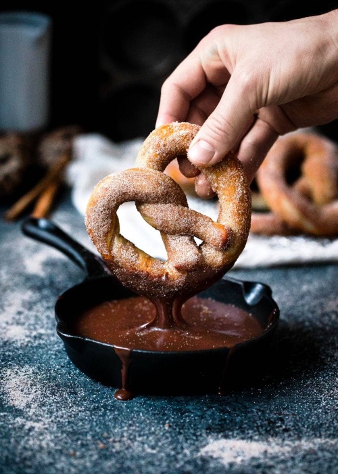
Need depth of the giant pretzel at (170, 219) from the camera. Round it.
About 0.46 m.

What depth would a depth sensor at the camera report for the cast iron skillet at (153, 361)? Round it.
About 0.43 m.

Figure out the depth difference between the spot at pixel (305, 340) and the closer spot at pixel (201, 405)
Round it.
About 0.08 m.

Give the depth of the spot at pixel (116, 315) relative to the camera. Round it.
About 0.50 m.

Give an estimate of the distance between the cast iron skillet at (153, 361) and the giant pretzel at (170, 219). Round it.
About 0.07 m.

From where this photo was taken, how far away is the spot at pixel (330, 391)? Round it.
About 0.47 m.

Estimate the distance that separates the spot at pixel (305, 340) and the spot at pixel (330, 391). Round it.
About 0.06 m.

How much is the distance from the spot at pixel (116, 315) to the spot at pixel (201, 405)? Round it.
About 0.08 m.

